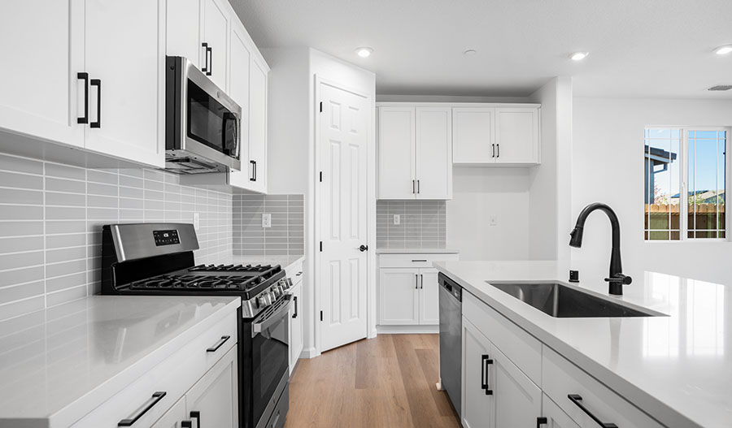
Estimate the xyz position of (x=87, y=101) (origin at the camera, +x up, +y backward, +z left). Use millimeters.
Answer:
(302, -1083, 748)

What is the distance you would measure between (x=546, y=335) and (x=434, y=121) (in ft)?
11.7

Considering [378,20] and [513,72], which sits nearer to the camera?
[378,20]

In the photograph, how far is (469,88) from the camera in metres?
4.54

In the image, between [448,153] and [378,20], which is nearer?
[378,20]

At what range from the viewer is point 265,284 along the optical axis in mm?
1880

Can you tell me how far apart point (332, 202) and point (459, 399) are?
1.93 m

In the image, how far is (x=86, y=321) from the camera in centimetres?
119

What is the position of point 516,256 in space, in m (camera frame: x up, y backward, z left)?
(-0.50, -4.78, -1.78)

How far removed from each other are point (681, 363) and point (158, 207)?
2.18 meters

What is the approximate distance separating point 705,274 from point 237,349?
5646 mm

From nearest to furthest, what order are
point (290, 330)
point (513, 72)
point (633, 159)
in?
point (290, 330), point (513, 72), point (633, 159)

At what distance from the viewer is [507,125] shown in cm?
445

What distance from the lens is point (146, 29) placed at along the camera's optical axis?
4.65 feet

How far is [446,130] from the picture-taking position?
4.39m

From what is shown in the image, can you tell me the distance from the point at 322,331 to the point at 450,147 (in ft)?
7.74

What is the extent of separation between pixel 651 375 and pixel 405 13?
270cm

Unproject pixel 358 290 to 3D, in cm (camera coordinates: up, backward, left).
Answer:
(-72, -379, 7)

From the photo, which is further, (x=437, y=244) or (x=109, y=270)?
(x=437, y=244)

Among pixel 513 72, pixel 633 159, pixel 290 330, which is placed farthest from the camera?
pixel 633 159

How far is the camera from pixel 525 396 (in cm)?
131

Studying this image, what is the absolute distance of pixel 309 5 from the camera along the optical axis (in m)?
2.73

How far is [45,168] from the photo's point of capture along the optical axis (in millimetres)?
1364
